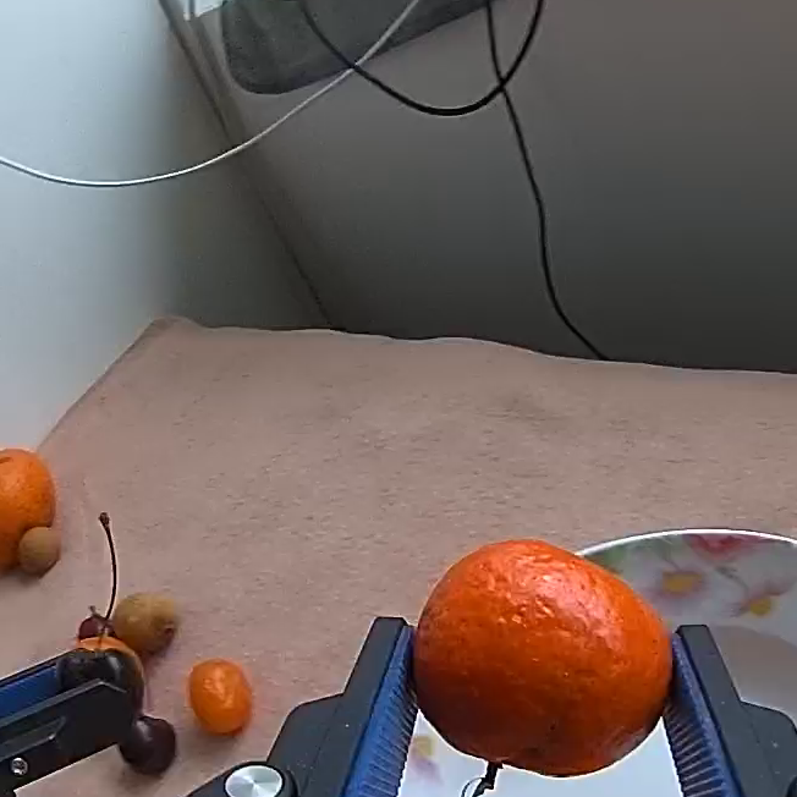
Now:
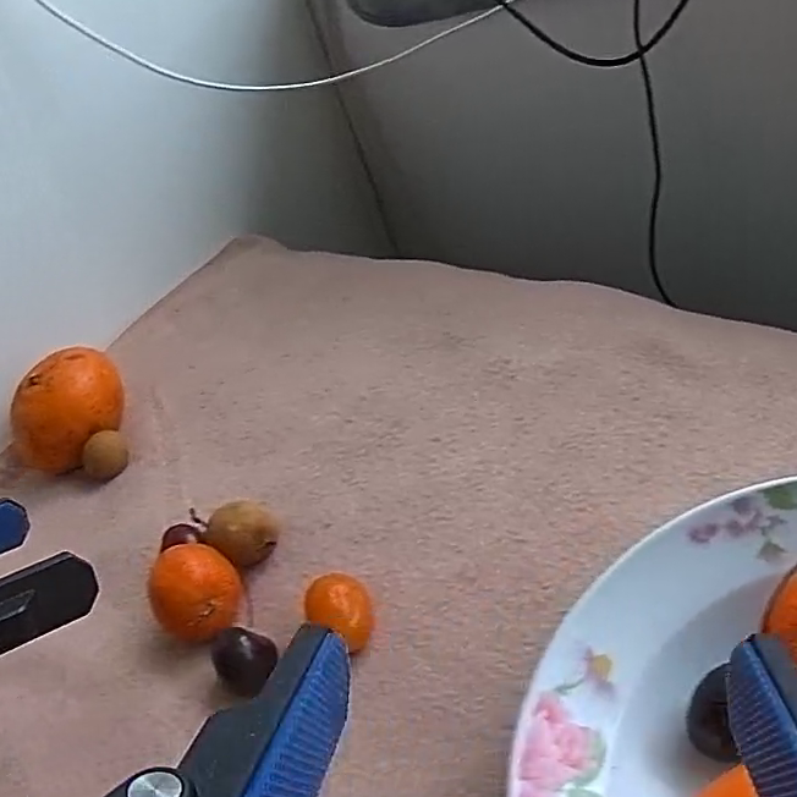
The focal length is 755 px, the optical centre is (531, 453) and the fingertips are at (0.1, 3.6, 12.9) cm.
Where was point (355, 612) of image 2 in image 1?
[229, 695]
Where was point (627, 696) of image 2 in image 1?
[451, 773]
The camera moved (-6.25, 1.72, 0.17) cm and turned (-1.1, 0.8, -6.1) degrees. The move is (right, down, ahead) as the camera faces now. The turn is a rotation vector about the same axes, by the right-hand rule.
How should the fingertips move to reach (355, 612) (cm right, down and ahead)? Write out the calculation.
Same point in image 1: (229, 695)
Lens distortion: too large to triangulate
Estimated depth ≈ 24.7 cm
Right of the camera ≈ -6.0 cm
Down from the camera ≈ 5.4 cm
Offset = (right, down, depth) − fingertips = (-6.0, 5.4, 24.7) − (0.1, 3.6, 12.9) = (-6.1, 1.8, 11.8) cm
If I closed now, would that point be between the fingertips? no
